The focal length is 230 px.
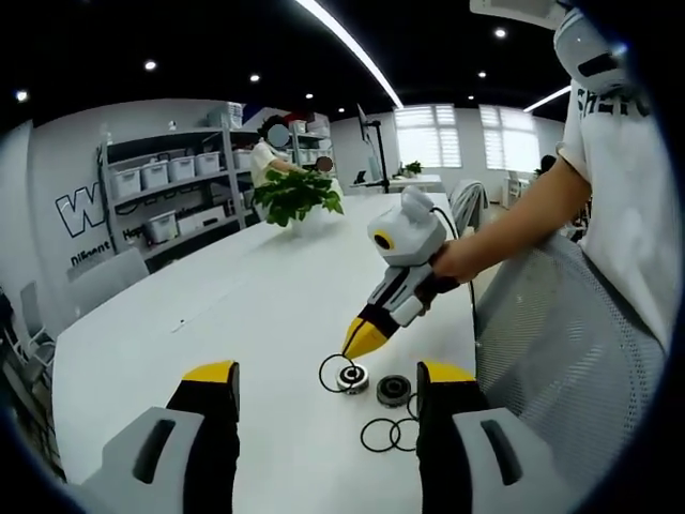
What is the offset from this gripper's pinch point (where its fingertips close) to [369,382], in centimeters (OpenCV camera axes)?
(3.9, 10.2, 15.2)

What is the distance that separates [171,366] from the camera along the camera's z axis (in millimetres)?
300

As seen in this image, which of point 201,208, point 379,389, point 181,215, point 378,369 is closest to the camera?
point 379,389

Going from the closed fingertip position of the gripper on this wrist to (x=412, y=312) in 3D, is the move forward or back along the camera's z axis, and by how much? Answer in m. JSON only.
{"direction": "forward", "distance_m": 0.104}

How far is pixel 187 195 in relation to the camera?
89.96 inches

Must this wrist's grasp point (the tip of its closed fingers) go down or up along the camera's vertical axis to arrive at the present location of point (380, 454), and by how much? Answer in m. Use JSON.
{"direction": "down", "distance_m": 0.144}

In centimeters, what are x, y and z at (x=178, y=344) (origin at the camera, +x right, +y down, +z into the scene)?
(-33.0, 17.1, 36.0)

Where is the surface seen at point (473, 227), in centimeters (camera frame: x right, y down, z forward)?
(74.6, -18.7, 107.8)

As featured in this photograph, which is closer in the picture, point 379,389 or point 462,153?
point 379,389

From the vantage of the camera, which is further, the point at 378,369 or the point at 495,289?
the point at 495,289

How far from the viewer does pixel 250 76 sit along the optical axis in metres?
2.376

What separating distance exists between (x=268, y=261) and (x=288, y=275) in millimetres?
155

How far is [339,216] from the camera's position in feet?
4.003

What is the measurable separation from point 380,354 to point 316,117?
5.101 m

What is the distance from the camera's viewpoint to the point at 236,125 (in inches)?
91.07

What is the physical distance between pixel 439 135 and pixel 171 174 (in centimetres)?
562.3

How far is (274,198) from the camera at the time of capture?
0.859m

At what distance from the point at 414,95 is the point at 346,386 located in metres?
6.166

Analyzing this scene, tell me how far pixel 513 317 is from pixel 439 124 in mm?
5981

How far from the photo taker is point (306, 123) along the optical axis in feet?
12.903

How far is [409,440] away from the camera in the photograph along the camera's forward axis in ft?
0.587

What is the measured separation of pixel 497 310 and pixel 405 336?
167mm

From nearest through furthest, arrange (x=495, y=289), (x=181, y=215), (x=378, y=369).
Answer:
1. (x=378, y=369)
2. (x=495, y=289)
3. (x=181, y=215)

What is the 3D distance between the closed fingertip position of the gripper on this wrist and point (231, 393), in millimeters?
62

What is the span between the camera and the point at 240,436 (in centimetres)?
19.5

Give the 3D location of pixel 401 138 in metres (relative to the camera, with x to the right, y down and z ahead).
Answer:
(1.647, -3.168, 5.070)

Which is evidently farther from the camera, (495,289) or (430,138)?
(430,138)
